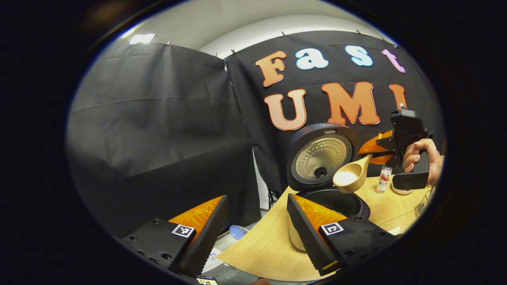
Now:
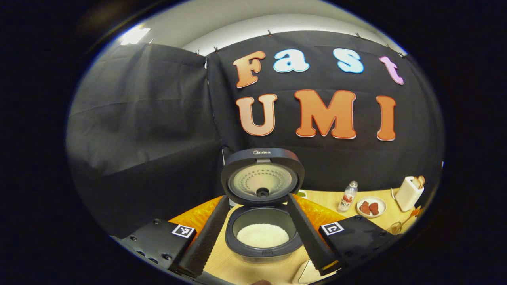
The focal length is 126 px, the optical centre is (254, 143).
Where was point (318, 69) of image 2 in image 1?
[336, 64]
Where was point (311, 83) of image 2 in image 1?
[334, 77]
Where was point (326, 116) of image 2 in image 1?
[352, 106]
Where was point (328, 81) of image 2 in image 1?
[348, 74]
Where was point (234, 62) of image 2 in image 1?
[256, 63]
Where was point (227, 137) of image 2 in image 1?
[257, 136]
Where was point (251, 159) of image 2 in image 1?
[320, 131]
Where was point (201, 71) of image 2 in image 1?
[223, 73]
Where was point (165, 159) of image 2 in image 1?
[199, 157]
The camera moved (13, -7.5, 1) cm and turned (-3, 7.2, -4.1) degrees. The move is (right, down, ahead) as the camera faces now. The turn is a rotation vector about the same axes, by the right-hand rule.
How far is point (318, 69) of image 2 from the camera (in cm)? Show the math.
Match in image 1: (336, 64)
Lens distortion: too large to triangulate
Depth by eye ≈ 55.1 cm
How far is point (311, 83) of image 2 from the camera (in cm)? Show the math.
Match in image 1: (334, 77)
Lens distortion: too large to triangulate
Depth by eye ≈ 59.6 cm
